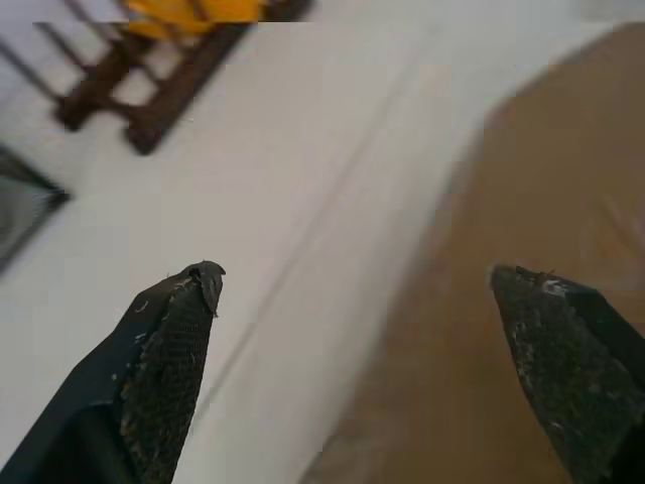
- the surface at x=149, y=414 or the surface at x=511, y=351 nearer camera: The surface at x=149, y=414
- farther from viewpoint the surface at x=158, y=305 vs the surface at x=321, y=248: The surface at x=321, y=248
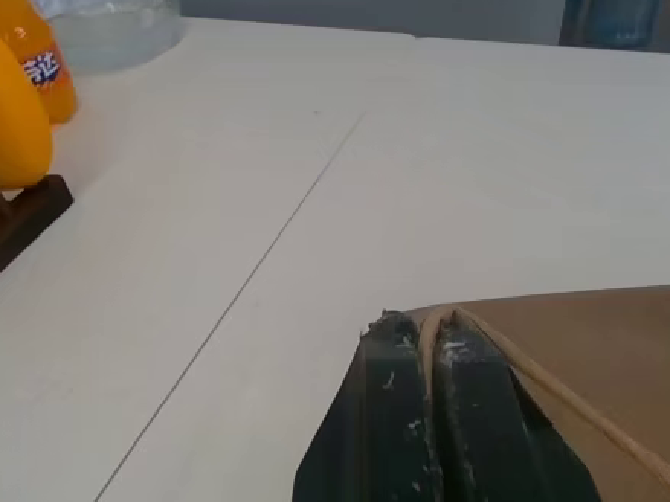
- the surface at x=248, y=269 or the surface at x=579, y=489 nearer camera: The surface at x=579, y=489
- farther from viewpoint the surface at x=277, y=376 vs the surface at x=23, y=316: The surface at x=23, y=316
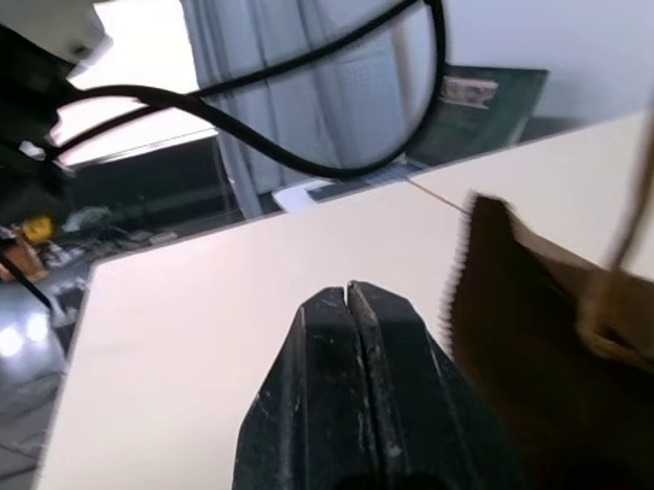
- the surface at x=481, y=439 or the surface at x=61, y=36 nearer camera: The surface at x=481, y=439
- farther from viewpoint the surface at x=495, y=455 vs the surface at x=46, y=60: The surface at x=46, y=60
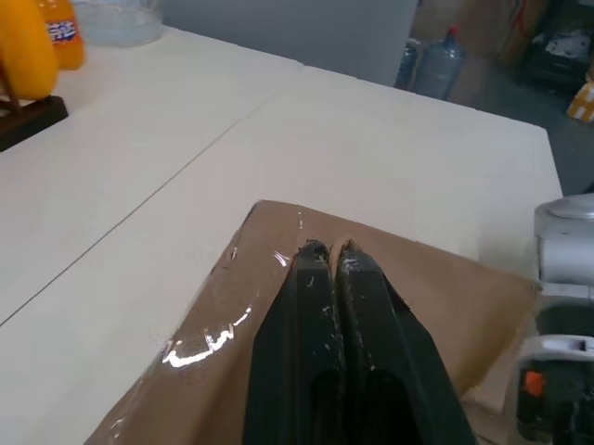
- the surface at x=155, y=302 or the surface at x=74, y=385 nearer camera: The surface at x=74, y=385
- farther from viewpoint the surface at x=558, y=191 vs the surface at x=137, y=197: The surface at x=558, y=191
